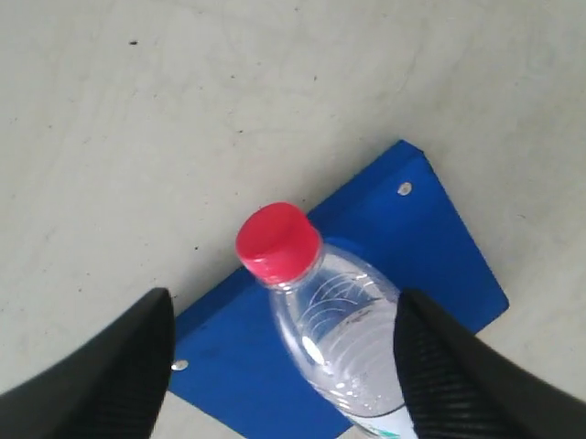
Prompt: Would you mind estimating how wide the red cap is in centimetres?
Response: 3.2 centimetres

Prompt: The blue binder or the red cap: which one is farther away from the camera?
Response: The blue binder

